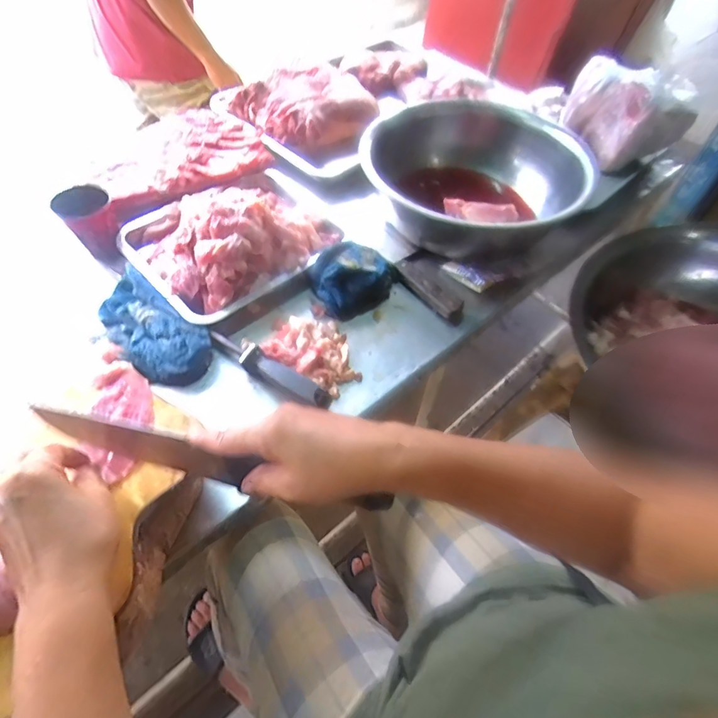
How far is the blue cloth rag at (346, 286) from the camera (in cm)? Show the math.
Edge pixels: (319, 302), (386, 259)
True size ≈ 12.1 cm
Size in pixels = √((386 - 319)² + (302 - 259)²) = 80 px
Focal length ≈ 450 px
Distance from the camera = focal length × true size / size in pixels = 450 × 12.1 / 80 = 68.1 cm
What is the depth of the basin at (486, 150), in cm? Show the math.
Edge pixels: (364, 174), (599, 174)
True size ≈ 40.8 cm
Size in pixels = 599 - 364 = 235 px
Distance from the camera = focal length × true size / size in pixels = 450 × 40.8 / 235 = 78.1 cm
